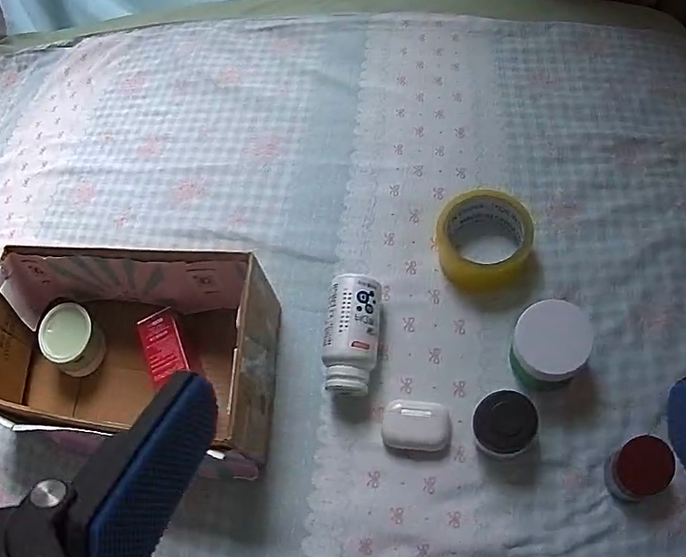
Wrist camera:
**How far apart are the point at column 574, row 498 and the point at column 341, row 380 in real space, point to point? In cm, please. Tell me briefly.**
Roughly 22.8 cm in a straight line.

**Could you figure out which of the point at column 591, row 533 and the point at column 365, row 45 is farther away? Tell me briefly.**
I'd go with the point at column 365, row 45.

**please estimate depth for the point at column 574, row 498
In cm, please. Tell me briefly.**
Its depth is about 40.3 cm.

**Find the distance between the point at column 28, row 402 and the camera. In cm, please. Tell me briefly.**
53.4 cm or so.

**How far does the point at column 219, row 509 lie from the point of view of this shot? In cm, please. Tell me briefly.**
Looks like 45.8 cm.

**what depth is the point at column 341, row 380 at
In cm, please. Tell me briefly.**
It's 46.7 cm away.

